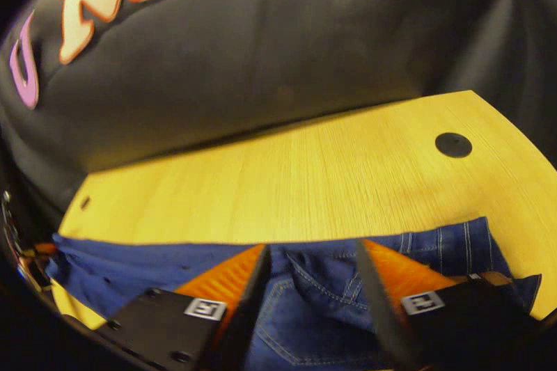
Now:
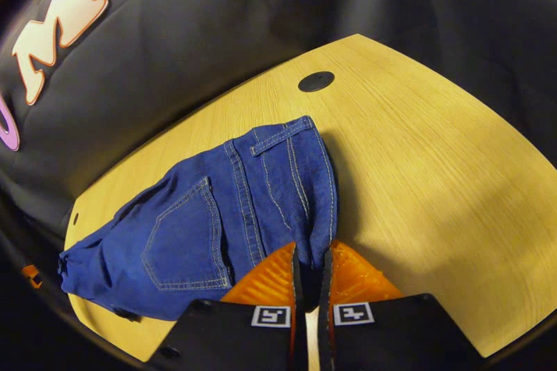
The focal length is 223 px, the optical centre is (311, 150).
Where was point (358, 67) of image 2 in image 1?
[491, 141]
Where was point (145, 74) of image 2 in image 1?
[241, 66]
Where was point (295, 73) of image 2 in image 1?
[423, 124]
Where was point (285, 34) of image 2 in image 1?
[416, 73]
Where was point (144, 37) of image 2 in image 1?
[258, 18]
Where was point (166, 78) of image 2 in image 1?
[269, 80]
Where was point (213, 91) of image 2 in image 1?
[320, 112]
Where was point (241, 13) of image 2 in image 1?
[386, 35]
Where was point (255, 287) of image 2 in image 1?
on the gripper
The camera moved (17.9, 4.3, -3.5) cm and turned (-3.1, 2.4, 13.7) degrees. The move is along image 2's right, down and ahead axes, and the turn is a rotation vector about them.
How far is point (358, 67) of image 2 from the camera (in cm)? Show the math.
Same point in image 1: (491, 141)
Lens distortion: too large to triangulate
Estimated depth ~ 30.2 cm
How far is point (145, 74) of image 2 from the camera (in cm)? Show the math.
Same point in image 1: (241, 66)
Lens distortion: too large to triangulate
Estimated depth ~ 32.4 cm
